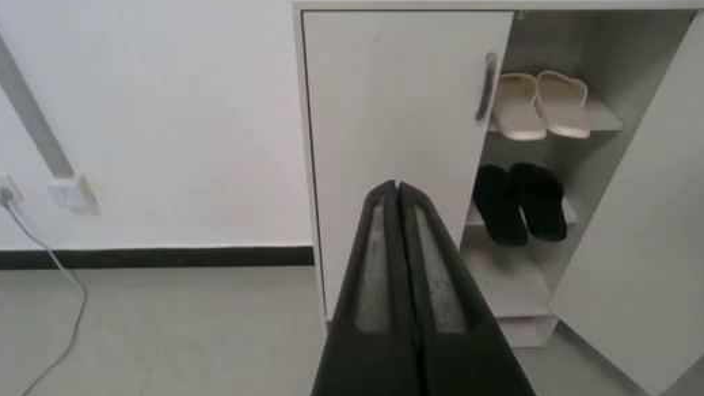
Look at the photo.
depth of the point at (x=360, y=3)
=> 436 millimeters
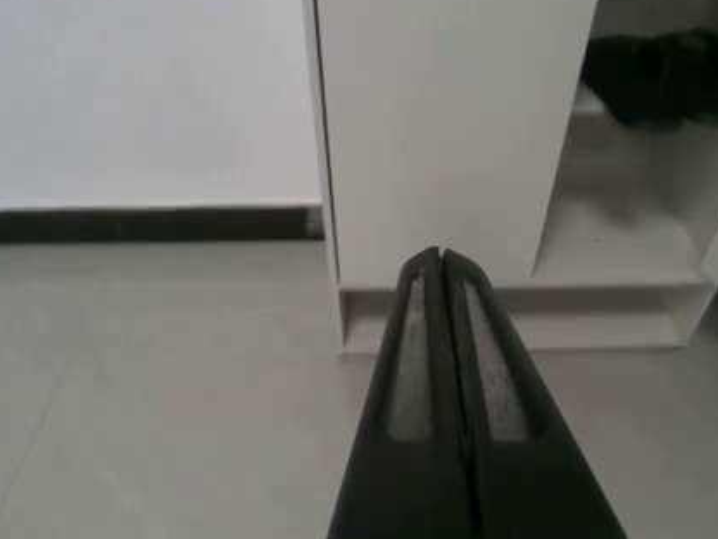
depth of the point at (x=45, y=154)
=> 806 millimeters
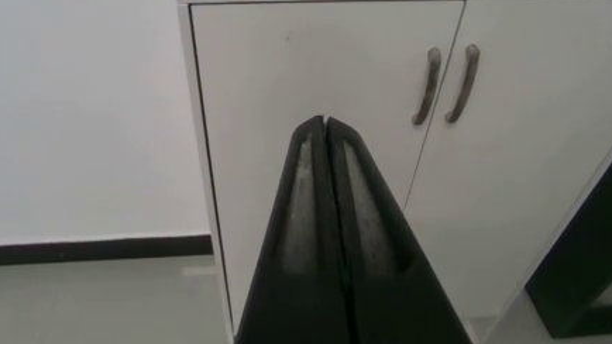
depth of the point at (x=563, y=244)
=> 814 millimeters
